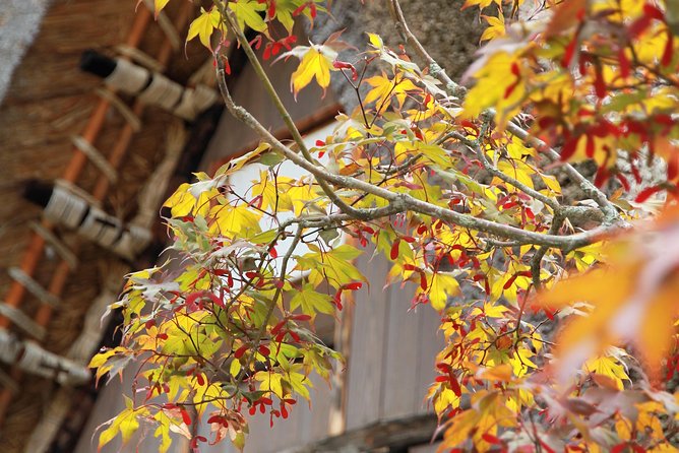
Am I right that the bare branch at 410,199 is wider than 0.03 ft? Write 1 for yes and 0 for no.
1

What gripper opening do I need for the yellow maple leaf at 497,88? Give it in feet. Use a full sentence.
Side to side, the width of the yellow maple leaf at 497,88 is about 0.2 ft.

I need the actual distance from the yellow maple leaf at 497,88 to the bare branch at 410,199, not the on-screen one. Give it in feet. Use a full sentence.
The real-world distance between the yellow maple leaf at 497,88 and the bare branch at 410,199 is approximately 1.5 ft.

Report the depth value at the yellow maple leaf at 497,88. Give it in feet. Use a full sentence.
The yellow maple leaf at 497,88 sits 6.5 ft from the camera.

